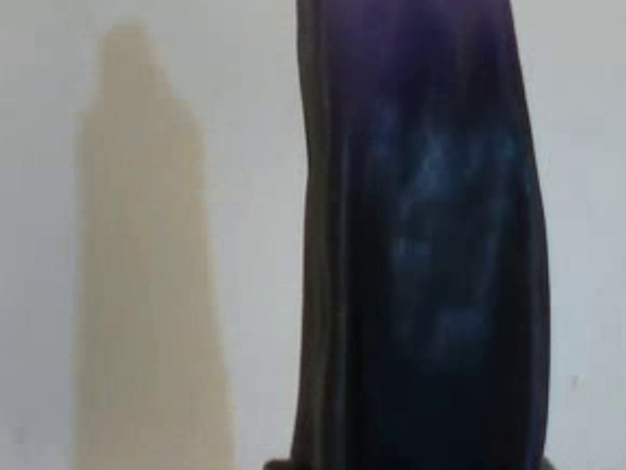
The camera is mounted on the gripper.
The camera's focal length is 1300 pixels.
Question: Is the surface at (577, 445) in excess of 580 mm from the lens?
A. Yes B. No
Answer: B. No

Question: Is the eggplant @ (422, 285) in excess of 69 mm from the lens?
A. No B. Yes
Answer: B. Yes

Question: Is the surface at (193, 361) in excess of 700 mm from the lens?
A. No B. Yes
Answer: A. No

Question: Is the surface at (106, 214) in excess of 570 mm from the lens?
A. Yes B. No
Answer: B. No

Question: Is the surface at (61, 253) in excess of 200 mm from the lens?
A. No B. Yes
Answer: B. Yes

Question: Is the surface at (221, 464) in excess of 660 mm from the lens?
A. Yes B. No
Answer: B. No

